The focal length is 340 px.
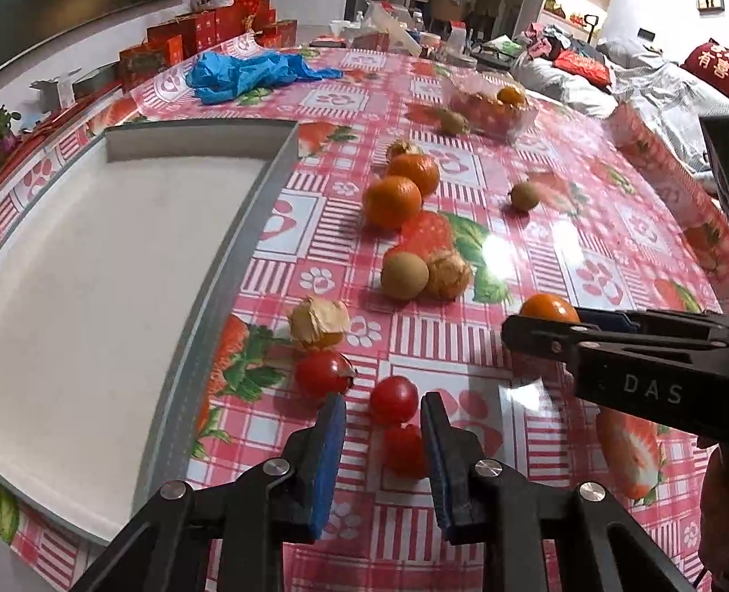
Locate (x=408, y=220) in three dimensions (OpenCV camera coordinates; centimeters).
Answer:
(2.8, -4.9, 21.8)

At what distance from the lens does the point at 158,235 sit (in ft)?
0.657

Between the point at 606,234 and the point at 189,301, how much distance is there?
1.149 feet

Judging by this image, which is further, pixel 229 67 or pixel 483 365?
pixel 229 67

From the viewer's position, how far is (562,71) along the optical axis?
159.4 cm

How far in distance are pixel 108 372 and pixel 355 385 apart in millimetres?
130

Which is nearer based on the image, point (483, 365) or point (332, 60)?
point (483, 365)

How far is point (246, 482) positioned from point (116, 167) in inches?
12.70

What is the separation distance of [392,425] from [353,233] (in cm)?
12.8

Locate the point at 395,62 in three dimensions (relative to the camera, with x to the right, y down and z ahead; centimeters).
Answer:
(5.0, -43.4, 53.3)

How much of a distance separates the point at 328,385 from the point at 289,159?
0.176m

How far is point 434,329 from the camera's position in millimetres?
182

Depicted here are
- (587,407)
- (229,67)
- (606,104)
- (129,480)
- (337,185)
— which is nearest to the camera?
(129,480)

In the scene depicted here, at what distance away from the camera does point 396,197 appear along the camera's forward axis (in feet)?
0.675

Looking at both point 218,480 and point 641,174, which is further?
point 641,174

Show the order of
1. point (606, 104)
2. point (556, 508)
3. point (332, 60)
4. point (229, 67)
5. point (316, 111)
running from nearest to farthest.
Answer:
point (556, 508) < point (316, 111) < point (229, 67) < point (332, 60) < point (606, 104)

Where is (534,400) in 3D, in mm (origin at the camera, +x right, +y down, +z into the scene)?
(89, 55, 160)

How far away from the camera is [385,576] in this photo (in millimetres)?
104

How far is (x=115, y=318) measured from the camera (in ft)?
0.521

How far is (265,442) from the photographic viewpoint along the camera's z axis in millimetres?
136

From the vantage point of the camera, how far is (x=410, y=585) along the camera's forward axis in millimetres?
101

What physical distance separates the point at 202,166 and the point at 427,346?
0.230 meters

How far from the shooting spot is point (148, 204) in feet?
0.721
